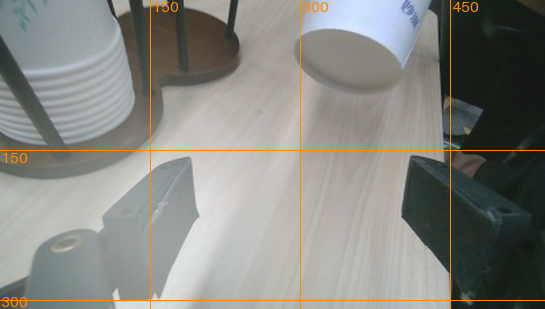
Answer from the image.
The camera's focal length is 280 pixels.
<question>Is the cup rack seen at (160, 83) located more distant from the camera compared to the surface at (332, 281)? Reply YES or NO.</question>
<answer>YES.</answer>
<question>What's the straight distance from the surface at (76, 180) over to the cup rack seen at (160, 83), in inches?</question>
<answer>From the surface at (76, 180) to the cup rack seen at (160, 83) it is 3.5 in.</answer>
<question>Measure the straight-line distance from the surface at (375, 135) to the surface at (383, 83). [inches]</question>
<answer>A straight line from the surface at (375, 135) to the surface at (383, 83) would be 3.3 in long.</answer>
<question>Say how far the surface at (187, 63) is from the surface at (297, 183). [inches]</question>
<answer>The Euclidean distance from the surface at (187, 63) to the surface at (297, 183) measures 4.7 in.</answer>
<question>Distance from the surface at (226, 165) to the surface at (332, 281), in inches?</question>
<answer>The surface at (332, 281) and the surface at (226, 165) sit about 3.6 in from each other.</answer>
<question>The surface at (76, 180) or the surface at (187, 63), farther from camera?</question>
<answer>Of the surface at (76, 180) and the surface at (187, 63), the one with the larger depth is the surface at (187, 63).</answer>
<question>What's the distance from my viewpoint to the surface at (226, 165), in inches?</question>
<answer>From the viewpoint of this photo, the surface at (226, 165) is 7.0 in away.</answer>
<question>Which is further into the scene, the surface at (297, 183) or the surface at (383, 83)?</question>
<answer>Between the surface at (297, 183) and the surface at (383, 83), the greater distance from the camera belongs to the surface at (297, 183).</answer>
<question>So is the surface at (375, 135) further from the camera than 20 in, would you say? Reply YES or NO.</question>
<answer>NO.</answer>
